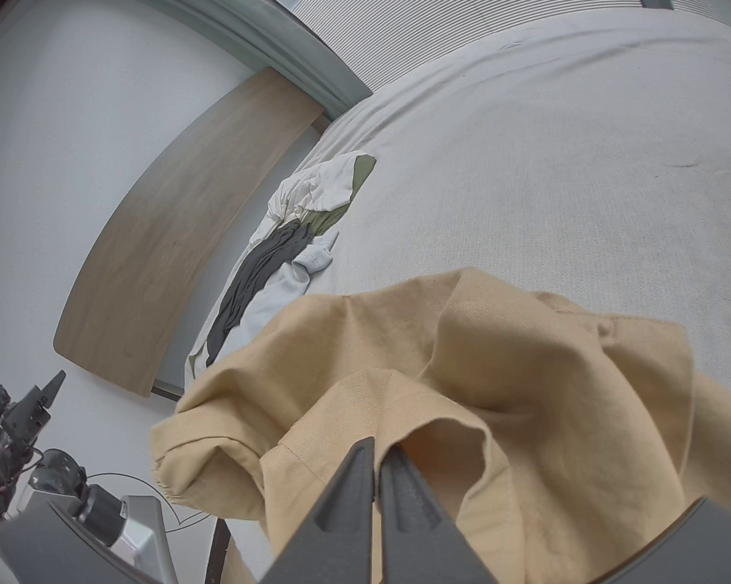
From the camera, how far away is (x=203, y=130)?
0.75 m

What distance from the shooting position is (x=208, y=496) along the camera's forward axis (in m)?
0.08

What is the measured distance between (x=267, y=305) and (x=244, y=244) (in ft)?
2.17

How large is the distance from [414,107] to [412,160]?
242 mm

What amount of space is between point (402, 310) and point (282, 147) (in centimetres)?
112.9

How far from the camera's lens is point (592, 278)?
0.10 meters

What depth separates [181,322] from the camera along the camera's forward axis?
28.37 inches

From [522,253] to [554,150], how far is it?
0.379 ft

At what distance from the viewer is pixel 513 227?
0.15m

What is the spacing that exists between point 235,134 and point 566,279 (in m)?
1.17

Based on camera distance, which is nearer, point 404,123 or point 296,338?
point 296,338

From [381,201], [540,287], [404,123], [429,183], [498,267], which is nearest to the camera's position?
[540,287]

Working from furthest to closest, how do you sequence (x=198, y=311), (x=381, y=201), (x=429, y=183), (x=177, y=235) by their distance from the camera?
(x=198, y=311) → (x=177, y=235) → (x=381, y=201) → (x=429, y=183)

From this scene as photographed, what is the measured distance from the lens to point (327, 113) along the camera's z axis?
111.1 cm

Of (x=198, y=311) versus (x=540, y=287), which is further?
(x=198, y=311)

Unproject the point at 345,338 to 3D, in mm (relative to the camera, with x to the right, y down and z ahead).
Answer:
(-13, 29, 147)

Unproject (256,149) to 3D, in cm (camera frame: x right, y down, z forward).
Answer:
(-46.1, -60.8, 88.6)

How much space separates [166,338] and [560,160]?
99.4 centimetres

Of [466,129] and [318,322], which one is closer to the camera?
[318,322]

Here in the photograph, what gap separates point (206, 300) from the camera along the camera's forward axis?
2.575 feet

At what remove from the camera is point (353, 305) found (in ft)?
0.50

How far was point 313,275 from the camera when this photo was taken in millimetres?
337

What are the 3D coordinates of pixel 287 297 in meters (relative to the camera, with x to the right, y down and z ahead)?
(-0.111, 0.007, 0.329)
